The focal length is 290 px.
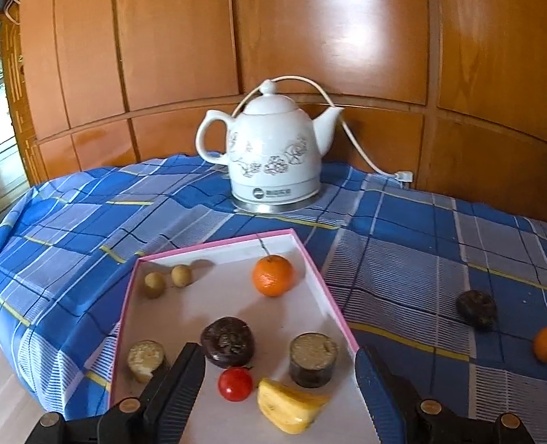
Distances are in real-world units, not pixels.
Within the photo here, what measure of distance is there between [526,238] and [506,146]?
18.2cm

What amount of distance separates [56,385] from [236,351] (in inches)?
7.72

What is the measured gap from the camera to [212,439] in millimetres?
157

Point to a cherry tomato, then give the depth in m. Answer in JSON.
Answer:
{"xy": [236, 383], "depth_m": 0.178}

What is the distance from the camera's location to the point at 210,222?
43.2cm

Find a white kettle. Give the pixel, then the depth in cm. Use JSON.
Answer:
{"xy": [269, 158], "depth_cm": 40.8}

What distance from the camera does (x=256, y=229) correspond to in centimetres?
40.2

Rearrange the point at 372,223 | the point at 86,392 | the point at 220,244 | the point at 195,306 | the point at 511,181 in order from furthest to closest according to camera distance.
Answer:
1. the point at 511,181
2. the point at 372,223
3. the point at 220,244
4. the point at 195,306
5. the point at 86,392

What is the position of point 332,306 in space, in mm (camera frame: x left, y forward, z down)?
(-50, 232, 70)

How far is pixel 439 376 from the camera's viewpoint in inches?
7.40

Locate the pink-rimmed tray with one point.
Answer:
(331, 294)

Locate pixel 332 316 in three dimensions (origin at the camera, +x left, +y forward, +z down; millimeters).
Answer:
(-50, 234, 79)

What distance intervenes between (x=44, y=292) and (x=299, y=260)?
14.23 inches

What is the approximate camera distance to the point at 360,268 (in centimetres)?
31.2

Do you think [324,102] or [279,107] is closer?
[279,107]

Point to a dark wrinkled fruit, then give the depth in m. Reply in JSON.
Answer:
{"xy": [227, 340], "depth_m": 0.208}

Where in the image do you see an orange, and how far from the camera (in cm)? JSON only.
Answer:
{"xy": [273, 275], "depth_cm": 27.2}

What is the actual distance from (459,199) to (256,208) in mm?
380

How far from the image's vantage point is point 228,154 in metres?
0.45

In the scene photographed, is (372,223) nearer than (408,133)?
Yes

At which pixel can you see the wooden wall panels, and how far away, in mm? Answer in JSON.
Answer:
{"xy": [328, 36], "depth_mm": 467}

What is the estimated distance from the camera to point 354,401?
0.18 m

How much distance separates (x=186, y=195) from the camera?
1.650 feet
